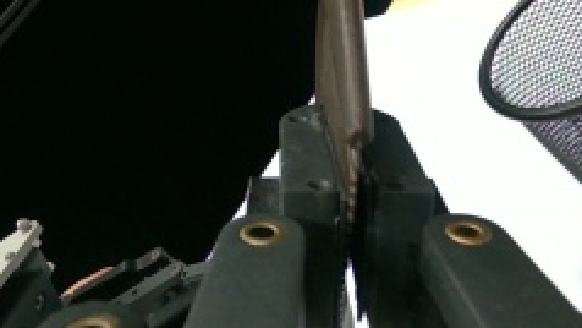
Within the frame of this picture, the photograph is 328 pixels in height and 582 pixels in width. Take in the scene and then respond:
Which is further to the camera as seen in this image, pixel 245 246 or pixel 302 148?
pixel 302 148

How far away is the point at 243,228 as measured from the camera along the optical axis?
0.245 feet

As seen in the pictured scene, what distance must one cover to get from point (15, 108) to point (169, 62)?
35.2cm

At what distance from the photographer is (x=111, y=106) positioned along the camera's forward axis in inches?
47.47

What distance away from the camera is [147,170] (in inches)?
49.88

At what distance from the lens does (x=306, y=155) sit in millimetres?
92

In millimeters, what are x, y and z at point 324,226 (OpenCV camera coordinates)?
(5, 9, 82)

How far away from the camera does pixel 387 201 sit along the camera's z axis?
0.261 feet

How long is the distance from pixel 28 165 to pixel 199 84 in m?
0.427

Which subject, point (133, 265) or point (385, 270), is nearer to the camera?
point (385, 270)

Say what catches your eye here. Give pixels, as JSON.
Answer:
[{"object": "comb", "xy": [341, 77]}]

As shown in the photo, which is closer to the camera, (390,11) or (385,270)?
(385,270)

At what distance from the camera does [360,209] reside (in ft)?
0.289

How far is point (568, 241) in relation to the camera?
0.273 metres

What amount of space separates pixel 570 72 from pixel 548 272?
0.331 feet

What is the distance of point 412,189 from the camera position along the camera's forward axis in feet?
0.263

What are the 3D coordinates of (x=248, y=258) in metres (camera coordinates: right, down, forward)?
(-0.005, 0.012, 0.069)

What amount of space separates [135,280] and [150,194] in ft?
3.351
